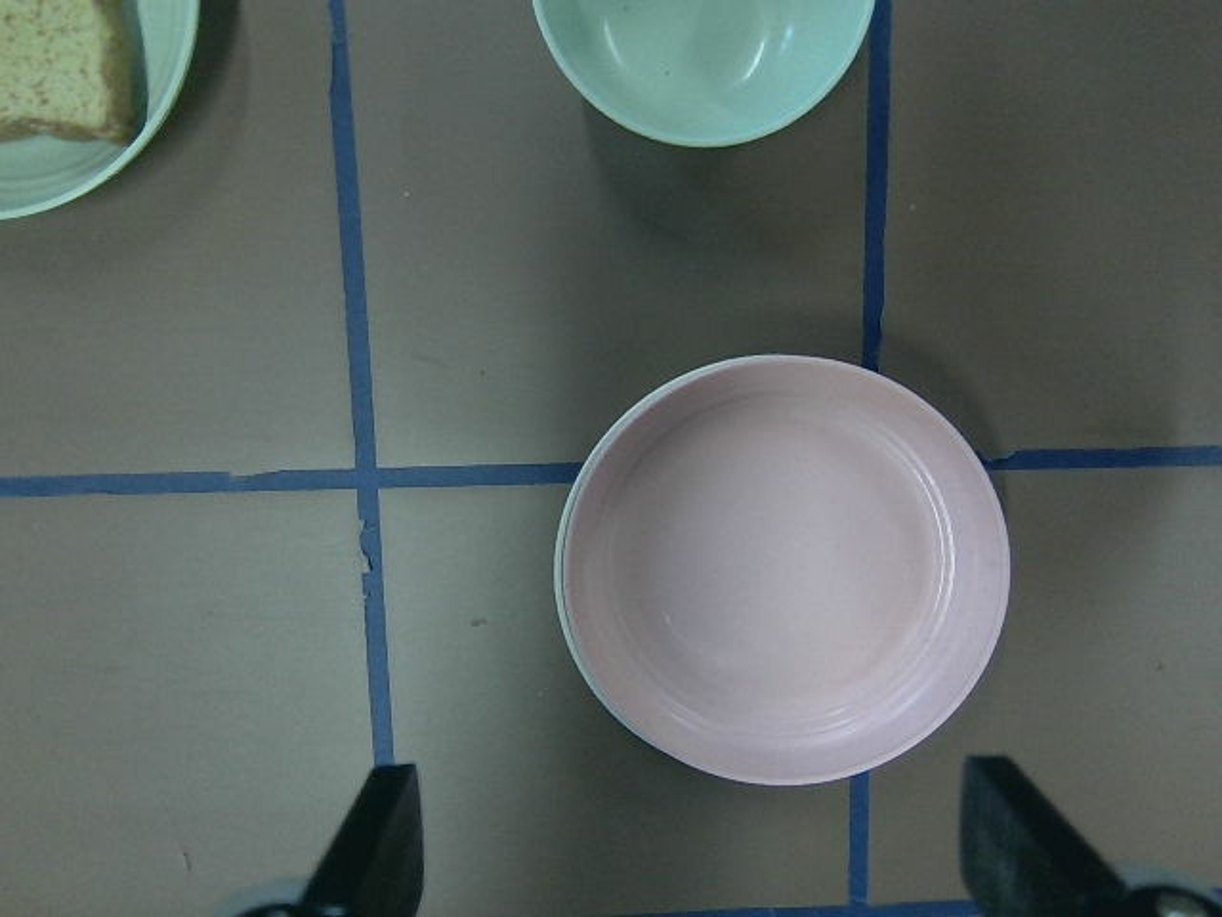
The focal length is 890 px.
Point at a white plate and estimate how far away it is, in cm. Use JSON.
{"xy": [783, 549], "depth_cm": 43.8}
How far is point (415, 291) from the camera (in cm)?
42.0
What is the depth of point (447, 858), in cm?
46.8
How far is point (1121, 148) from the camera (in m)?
0.418
